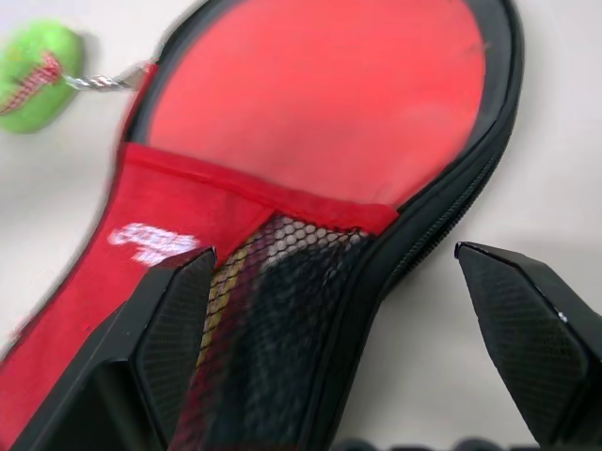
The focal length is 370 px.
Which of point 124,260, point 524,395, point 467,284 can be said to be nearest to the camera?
point 524,395

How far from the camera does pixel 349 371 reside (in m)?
0.109

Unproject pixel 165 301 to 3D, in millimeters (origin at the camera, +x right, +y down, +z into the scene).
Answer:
(-24, 14, 69)

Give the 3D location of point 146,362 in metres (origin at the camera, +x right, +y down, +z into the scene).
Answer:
(-0.025, 0.023, 0.061)

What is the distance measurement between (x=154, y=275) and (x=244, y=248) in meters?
0.053

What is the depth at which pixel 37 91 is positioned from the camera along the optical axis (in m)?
0.234

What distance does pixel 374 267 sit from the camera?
11.7 centimetres

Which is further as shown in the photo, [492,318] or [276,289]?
[276,289]

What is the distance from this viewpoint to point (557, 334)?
64mm

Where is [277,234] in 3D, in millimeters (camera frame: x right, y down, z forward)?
(-6, 3, 126)

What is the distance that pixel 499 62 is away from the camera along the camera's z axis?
0.140 metres

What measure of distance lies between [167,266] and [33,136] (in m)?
0.223

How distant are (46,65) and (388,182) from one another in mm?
239

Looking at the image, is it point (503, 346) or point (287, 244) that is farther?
point (287, 244)

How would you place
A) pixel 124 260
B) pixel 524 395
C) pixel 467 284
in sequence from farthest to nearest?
pixel 124 260 → pixel 467 284 → pixel 524 395

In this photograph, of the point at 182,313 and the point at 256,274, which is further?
the point at 256,274

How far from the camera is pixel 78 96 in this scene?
24.3cm

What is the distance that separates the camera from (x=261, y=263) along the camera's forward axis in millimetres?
123

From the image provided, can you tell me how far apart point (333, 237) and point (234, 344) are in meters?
0.045

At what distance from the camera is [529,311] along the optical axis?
2.83 inches

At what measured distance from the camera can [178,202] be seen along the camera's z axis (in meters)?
0.154
